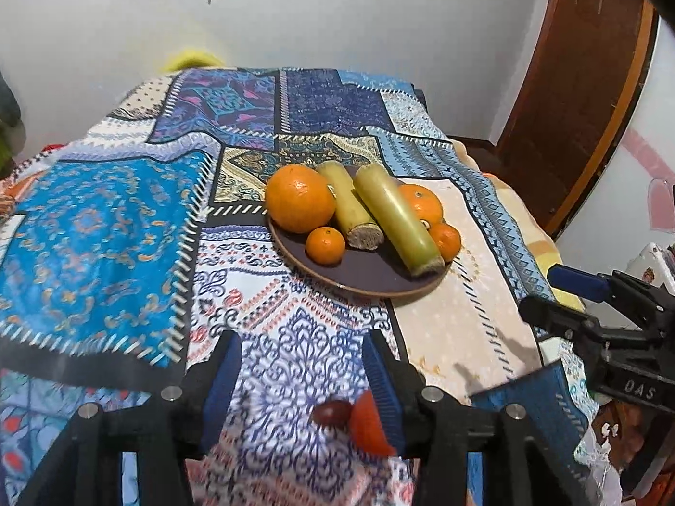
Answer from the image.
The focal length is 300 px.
Q: Rotating the picture 90 degrees counterclockwise, which would sit farther left, the small mandarin located at (x=325, y=246) or the red-orange fruit located at (x=367, y=424)?
A: the small mandarin
Q: Using top-left origin pixel coordinates, which of the red-orange fruit located at (x=367, y=424) or the small mandarin located at (x=325, y=246) has the maximum vertical coordinate?
A: the red-orange fruit
